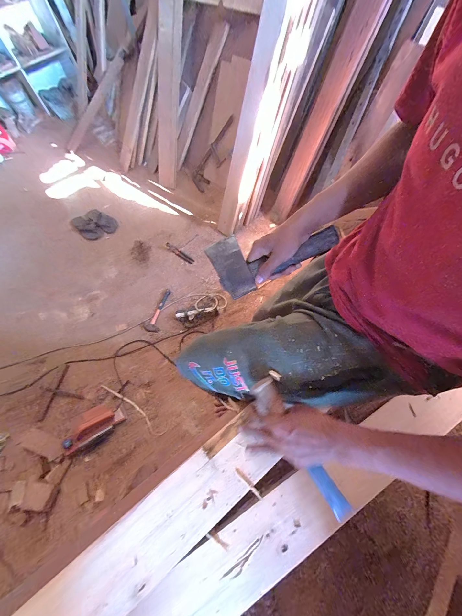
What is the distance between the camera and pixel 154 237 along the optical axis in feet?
5.369

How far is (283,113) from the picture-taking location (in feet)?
4.024

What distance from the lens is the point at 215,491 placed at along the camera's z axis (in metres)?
0.408

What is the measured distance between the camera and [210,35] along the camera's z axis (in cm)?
142.0

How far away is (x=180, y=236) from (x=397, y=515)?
5.536ft

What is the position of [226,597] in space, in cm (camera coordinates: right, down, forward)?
(-0.6, 48.3, 37.8)

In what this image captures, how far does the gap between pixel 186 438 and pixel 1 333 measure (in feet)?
4.040

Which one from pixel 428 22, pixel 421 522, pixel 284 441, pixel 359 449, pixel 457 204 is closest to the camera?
pixel 457 204

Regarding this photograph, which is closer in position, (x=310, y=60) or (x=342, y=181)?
(x=342, y=181)

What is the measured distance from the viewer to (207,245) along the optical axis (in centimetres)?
161.2

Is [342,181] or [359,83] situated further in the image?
[359,83]

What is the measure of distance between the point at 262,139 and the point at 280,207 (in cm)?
44.6

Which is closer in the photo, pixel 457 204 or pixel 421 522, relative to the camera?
pixel 457 204

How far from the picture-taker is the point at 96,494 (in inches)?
38.82

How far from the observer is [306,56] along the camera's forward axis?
1102 mm

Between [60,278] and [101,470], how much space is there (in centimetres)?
115.3

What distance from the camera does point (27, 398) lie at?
48.10 inches

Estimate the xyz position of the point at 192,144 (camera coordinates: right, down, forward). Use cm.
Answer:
(-29.6, -126.7, 187.2)

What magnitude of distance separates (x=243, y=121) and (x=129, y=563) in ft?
5.390

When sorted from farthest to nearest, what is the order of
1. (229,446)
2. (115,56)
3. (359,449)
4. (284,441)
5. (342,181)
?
1. (115,56)
2. (229,446)
3. (342,181)
4. (284,441)
5. (359,449)

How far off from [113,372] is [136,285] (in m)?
0.532

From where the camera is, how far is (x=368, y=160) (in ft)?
1.213

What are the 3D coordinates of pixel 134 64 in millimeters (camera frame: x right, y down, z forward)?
(-698, -1754, 1763)
